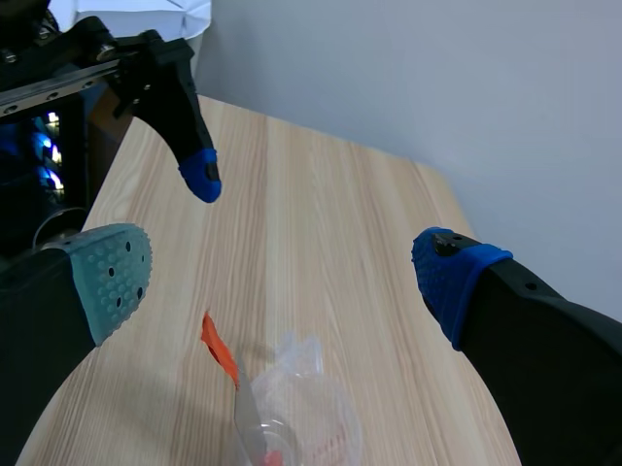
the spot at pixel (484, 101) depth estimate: 27.4 inches
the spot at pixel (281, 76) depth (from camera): 33.4 inches
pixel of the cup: (302, 418)
